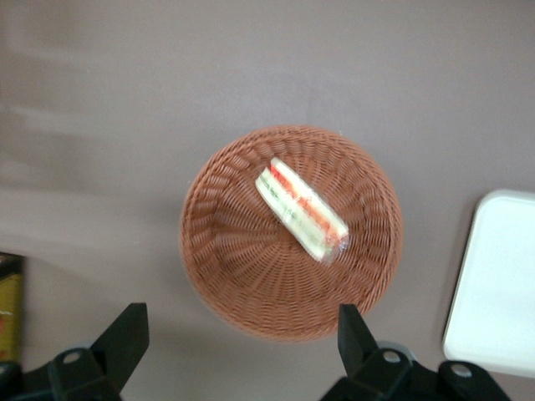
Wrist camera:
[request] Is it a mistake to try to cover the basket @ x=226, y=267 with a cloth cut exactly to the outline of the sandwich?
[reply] Yes
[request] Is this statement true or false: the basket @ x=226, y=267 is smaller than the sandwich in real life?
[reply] False
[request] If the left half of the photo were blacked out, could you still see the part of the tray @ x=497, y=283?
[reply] Yes
